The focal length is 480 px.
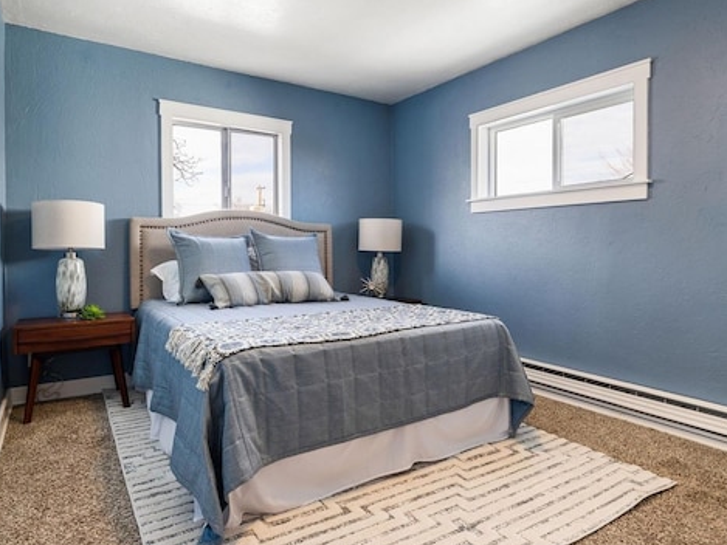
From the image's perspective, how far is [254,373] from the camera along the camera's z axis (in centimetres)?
181

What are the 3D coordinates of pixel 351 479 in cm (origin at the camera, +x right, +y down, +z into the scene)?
(-5, 88, 207)

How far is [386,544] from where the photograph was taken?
1.68 m

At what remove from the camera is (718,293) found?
253 cm

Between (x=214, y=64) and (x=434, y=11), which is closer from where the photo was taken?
(x=434, y=11)

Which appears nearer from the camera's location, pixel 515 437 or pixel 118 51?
pixel 515 437

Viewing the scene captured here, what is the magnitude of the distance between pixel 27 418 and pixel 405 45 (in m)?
3.46

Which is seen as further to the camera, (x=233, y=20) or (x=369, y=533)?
(x=233, y=20)

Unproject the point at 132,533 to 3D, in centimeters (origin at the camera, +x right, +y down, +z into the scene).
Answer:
(-82, 92, 176)

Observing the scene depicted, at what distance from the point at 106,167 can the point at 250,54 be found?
54.0 inches

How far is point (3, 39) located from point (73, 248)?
1.45 meters

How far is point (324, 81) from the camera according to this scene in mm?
4268

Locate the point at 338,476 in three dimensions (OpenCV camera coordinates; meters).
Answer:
(-0.10, 0.85, 2.04)

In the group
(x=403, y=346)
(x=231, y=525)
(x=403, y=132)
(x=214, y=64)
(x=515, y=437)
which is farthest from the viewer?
(x=403, y=132)

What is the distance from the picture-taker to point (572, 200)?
323cm

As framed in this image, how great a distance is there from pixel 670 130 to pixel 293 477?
272cm

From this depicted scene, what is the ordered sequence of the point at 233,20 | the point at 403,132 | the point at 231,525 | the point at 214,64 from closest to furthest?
the point at 231,525 → the point at 233,20 → the point at 214,64 → the point at 403,132

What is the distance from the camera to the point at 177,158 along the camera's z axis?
3.91 m

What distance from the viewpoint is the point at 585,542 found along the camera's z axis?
1677mm

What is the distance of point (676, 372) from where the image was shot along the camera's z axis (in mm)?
2706

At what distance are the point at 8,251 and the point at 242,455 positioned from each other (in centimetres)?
255

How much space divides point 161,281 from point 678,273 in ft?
11.2

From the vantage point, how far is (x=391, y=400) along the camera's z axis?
84.0 inches
